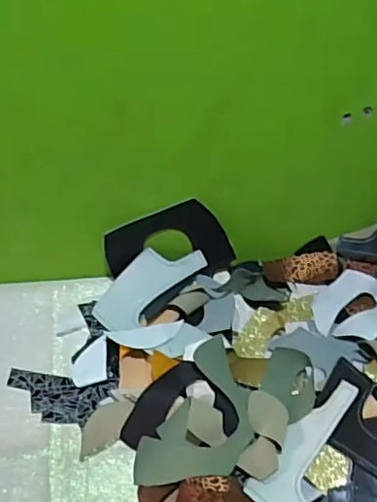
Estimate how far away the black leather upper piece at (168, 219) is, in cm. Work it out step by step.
Edge pixels: (107, 267), (224, 228)
True size: about 17.7 cm
Apparent size = sqrt((224 - 107)^2 + (267 - 228)^2) = 123 px
Focal length: about 550 px
Depth = focal length * true size / apparent size = 550 * 17.7 / 123 = 79.1 cm
